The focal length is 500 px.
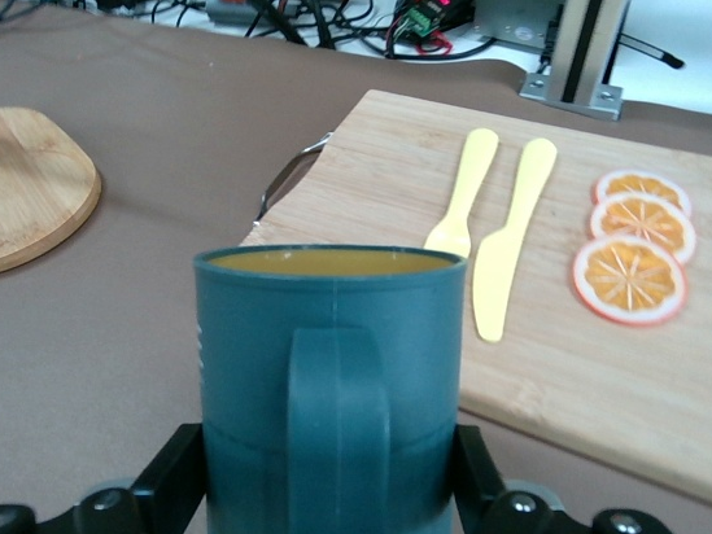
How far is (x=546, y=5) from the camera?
1.550ft

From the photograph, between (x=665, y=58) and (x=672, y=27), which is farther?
(x=672, y=27)

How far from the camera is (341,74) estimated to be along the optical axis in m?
0.477

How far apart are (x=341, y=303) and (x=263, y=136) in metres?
0.340

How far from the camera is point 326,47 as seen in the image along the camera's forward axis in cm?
53.3

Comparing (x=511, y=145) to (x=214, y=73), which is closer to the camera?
(x=511, y=145)

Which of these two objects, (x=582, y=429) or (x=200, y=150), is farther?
(x=200, y=150)

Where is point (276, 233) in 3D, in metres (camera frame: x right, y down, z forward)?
(-0.050, -0.021, 0.316)

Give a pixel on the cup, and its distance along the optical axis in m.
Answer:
(332, 371), 0.099 m

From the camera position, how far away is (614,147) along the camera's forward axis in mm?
355

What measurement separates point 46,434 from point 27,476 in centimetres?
2.1

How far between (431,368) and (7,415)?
0.253 m

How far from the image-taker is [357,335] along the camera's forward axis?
0.106 m

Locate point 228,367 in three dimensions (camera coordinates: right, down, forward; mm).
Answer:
(-29, 23, 114)

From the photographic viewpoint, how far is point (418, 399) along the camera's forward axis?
117 millimetres

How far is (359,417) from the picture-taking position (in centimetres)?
9.5

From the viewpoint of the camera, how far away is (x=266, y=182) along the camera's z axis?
1.240ft

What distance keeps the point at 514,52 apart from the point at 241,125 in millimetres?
286
